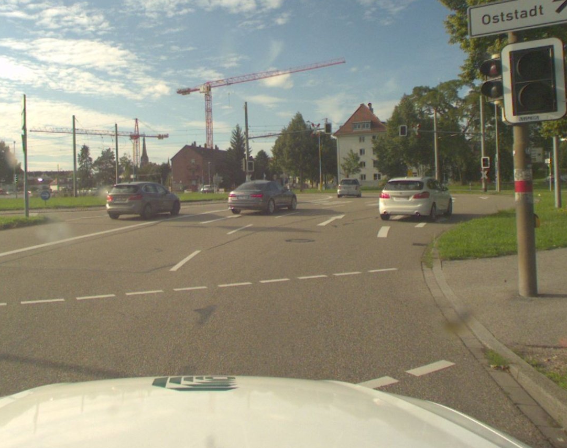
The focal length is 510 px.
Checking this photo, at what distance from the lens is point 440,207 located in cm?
1961

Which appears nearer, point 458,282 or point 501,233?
point 458,282

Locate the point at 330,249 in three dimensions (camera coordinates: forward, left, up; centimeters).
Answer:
(1161, -92, -53)

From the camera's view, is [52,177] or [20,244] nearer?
[20,244]

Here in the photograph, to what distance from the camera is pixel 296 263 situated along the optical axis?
9.63 metres

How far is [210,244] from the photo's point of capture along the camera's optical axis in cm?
1225

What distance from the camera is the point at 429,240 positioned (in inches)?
524

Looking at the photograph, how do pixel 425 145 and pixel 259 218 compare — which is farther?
pixel 425 145

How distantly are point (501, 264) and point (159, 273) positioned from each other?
5.79m

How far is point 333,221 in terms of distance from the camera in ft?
61.1

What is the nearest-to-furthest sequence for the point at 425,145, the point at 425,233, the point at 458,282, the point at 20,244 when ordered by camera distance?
the point at 458,282 < the point at 20,244 < the point at 425,233 < the point at 425,145

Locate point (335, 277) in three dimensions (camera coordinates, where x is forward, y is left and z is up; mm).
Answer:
(8325, -709, -815)

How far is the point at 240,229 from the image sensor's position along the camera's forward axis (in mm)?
16009

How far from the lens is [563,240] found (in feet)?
39.2

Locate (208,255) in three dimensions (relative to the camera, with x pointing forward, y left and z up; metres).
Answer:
(10.59, 1.64, -0.65)

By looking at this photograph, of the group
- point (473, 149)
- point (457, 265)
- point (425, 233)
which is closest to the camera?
point (457, 265)

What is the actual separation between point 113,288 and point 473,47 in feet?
19.2

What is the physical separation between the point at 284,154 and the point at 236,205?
56234 millimetres

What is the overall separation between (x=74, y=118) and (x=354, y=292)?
48272 millimetres

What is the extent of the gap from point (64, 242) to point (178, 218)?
7764 millimetres

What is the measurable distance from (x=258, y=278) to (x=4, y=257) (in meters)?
5.61

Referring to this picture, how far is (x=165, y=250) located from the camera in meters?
11.3

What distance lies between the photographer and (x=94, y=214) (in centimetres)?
2251
